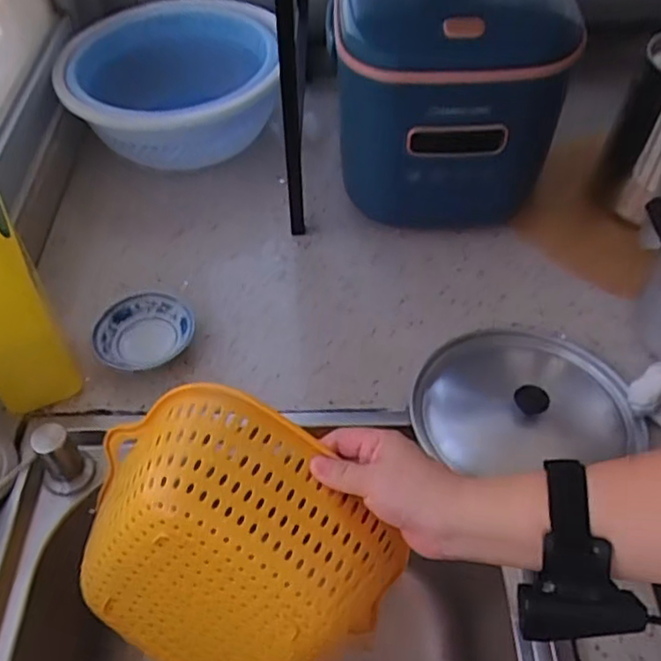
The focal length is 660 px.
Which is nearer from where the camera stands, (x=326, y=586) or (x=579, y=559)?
(x=579, y=559)

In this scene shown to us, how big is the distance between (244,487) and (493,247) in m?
0.43

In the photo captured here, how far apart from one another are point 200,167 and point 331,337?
0.30 m

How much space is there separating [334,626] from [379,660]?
286mm

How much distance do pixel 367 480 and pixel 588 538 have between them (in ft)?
0.44

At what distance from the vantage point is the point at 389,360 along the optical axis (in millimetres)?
639

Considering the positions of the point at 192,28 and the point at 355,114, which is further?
the point at 192,28

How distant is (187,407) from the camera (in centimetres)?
46.0

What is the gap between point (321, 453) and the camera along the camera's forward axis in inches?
18.05

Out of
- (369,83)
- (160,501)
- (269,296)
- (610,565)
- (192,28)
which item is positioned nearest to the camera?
(610,565)

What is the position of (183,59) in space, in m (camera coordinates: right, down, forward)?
(-0.204, -0.372, 0.930)

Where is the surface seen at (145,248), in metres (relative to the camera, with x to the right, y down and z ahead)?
(-0.209, -0.091, 0.743)

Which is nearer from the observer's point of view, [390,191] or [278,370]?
[278,370]

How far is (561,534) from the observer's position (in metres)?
0.37

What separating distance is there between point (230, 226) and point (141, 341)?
190 millimetres

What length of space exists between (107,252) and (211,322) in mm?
163

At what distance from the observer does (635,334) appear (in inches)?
25.38

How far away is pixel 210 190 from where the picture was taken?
2.601 feet

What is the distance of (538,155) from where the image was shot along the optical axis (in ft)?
2.22

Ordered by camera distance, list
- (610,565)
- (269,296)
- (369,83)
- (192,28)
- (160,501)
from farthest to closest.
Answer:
(192,28), (269,296), (369,83), (160,501), (610,565)

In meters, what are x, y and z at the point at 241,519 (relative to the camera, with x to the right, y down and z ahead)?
(-0.057, 0.121, 0.411)

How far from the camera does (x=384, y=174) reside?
0.69 m

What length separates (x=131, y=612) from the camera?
45.3 cm
